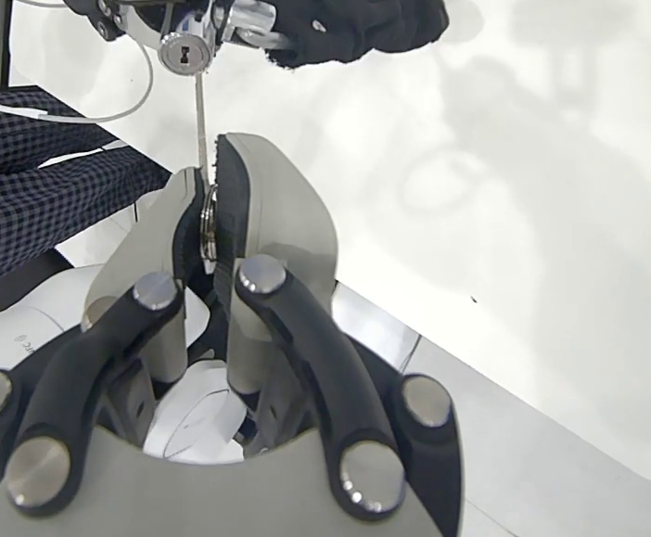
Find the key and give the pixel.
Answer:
[200,123]

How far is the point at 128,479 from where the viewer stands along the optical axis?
60 millimetres

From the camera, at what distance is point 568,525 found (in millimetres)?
1278

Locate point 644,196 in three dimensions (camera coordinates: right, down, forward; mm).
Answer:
(243, -56, 383)

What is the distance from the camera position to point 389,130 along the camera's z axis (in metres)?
0.433

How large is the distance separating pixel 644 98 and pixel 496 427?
1.039 metres

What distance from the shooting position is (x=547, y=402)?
0.482m

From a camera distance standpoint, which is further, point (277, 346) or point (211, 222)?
point (211, 222)

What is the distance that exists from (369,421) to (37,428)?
0.047 metres

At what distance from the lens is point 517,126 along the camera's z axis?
394mm

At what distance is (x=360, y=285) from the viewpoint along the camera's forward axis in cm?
51.3

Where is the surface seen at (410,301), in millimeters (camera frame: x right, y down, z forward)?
(81, 34, 498)

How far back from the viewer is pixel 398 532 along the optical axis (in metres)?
0.064

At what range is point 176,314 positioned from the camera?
0.270 ft

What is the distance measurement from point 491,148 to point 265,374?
37.3 centimetres

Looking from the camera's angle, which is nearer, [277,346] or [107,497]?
[107,497]

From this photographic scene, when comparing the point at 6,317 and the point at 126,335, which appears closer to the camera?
the point at 126,335
